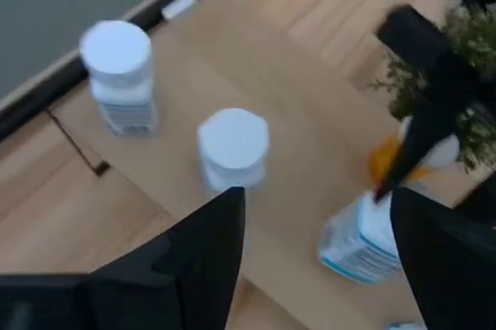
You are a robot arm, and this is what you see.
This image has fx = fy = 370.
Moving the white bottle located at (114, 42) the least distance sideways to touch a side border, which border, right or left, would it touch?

left

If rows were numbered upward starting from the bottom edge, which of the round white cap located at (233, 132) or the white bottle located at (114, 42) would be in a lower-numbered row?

the round white cap

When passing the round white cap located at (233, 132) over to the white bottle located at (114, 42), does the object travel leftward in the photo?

yes

